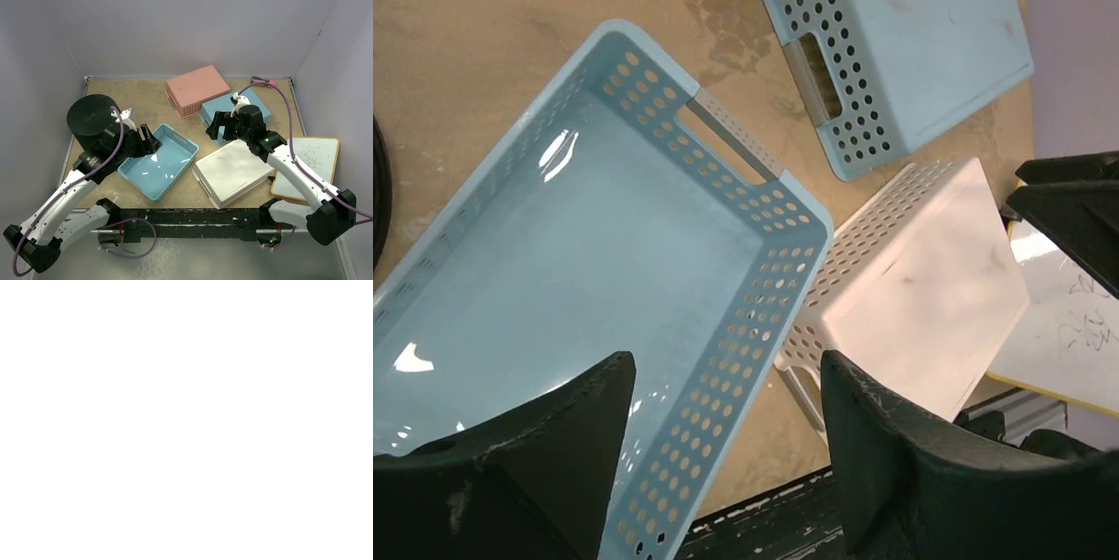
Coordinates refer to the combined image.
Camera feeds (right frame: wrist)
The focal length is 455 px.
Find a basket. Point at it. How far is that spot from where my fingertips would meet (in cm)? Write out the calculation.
Where the fingertips would meet: at (726, 361), depth ≈ 14.8 cm
Basket: at (573, 293), depth ≈ 32.6 cm
Forward = object depth - fingertip depth = 32.6 - 14.8 = 17.8 cm
Right of the fingertips ≈ -12.1 cm
Down from the fingertips ≈ -1.8 cm
Straight-line distance = √(forward² + right² + down²) = √(17.8² + (-12.1)² + (-1.8)²) = 21.6 cm
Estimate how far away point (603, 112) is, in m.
0.337
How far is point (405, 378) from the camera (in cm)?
27.3
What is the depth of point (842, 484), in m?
0.116
